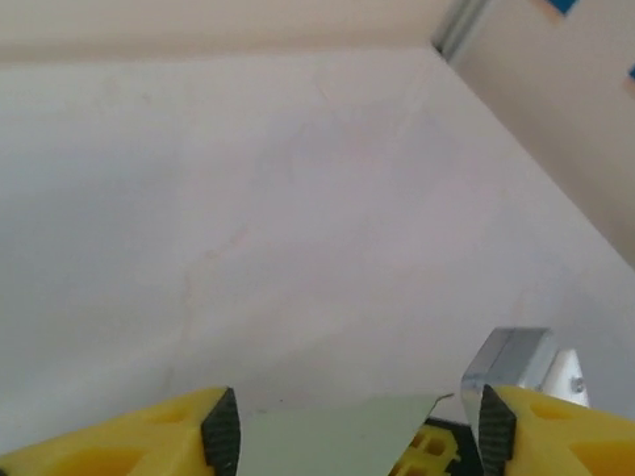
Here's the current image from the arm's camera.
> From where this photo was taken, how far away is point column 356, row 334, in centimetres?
~40.3 centimetres
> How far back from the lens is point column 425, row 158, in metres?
~0.566 metres
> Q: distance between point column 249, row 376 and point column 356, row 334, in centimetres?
~9.2 centimetres
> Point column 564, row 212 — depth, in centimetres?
~59.9 centimetres
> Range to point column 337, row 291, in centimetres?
~42.1 centimetres
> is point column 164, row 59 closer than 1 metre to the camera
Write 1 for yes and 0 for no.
1
